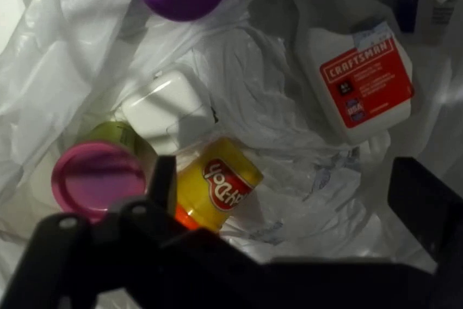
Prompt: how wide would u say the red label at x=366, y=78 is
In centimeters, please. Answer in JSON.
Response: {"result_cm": 4.4}

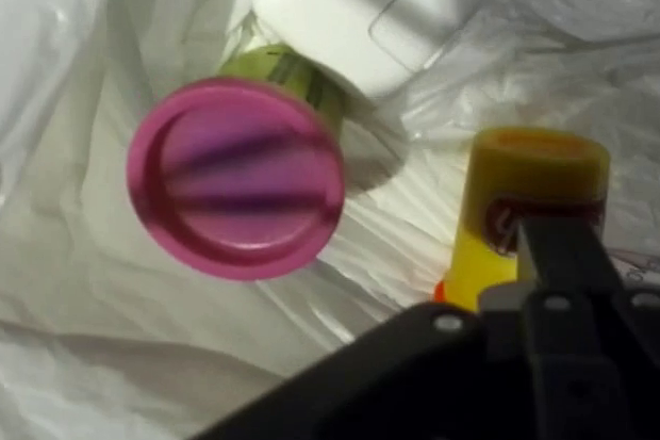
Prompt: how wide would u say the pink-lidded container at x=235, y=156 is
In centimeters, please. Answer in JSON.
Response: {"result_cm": 4.9}

